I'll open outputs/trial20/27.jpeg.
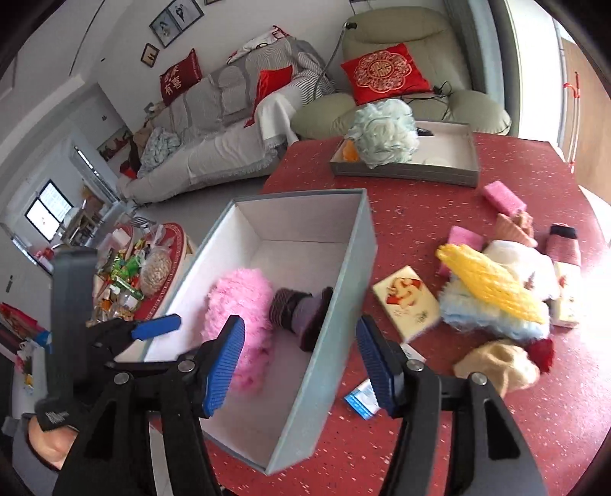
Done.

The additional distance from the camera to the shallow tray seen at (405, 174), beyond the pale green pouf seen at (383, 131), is 53 millimetres.
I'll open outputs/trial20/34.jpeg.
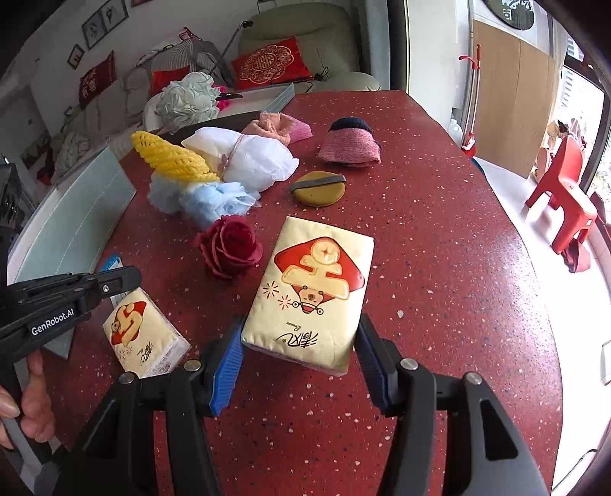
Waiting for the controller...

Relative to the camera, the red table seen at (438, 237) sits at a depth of 171 millimetres.
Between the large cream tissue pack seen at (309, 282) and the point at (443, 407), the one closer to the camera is the point at (443, 407).
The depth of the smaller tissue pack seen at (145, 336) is 134 millimetres.
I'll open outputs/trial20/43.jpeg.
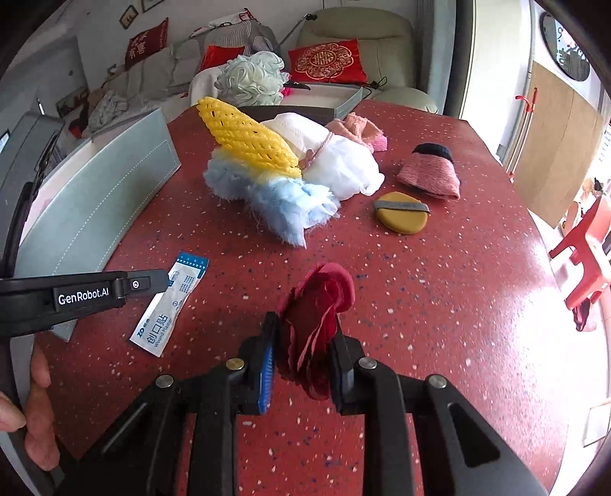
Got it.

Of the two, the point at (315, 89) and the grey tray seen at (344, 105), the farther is the point at (315, 89).
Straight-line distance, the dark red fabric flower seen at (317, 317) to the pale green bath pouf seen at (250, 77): 388 millimetres.
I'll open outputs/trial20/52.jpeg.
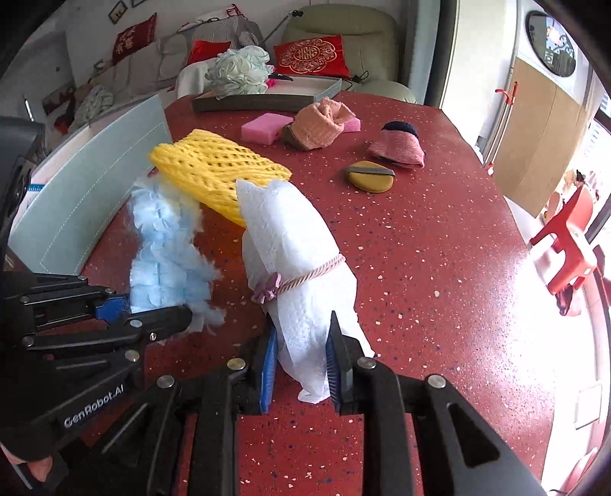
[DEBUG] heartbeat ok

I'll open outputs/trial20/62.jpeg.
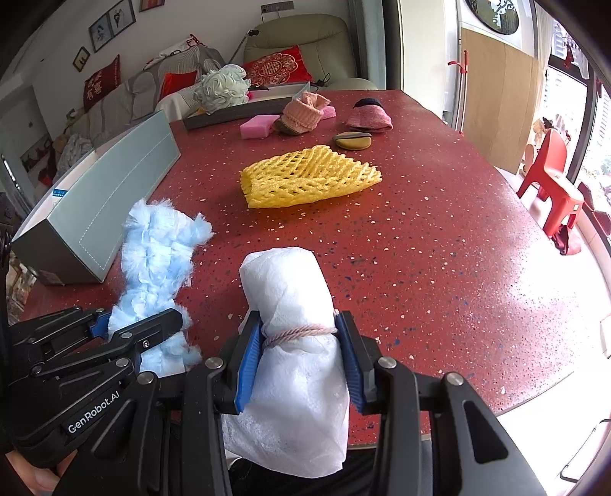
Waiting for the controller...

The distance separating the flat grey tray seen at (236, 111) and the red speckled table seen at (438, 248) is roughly 475 millimetres.
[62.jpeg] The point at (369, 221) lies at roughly 187 millimetres from the camera.
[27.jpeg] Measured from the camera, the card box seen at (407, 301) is 225 millimetres away.
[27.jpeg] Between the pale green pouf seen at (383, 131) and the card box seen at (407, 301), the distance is 256 millimetres.
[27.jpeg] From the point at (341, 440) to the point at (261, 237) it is 312 millimetres.
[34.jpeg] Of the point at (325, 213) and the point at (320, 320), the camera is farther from the point at (325, 213).
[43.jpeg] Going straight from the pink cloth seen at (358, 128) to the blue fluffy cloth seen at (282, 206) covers 129 millimetres.
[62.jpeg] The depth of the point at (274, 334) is 101 millimetres.
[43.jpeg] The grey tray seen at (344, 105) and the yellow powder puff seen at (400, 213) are 256 millimetres apart.
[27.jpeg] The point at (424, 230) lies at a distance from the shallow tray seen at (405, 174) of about 127 millimetres.
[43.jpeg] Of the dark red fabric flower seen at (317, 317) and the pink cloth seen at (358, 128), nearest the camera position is the dark red fabric flower.
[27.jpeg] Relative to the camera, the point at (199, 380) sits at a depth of 70 millimetres.
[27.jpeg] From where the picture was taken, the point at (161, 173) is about 1772 millimetres away.
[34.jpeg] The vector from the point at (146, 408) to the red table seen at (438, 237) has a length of 218 millimetres.
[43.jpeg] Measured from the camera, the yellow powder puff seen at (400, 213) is 190 millimetres away.
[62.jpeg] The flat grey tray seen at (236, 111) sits 421 millimetres from the camera.
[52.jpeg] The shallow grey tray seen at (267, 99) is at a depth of 347 millimetres.
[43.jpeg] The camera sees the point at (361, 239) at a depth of 187 millimetres.
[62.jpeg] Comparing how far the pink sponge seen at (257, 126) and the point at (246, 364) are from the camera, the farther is the pink sponge seen at (257, 126).
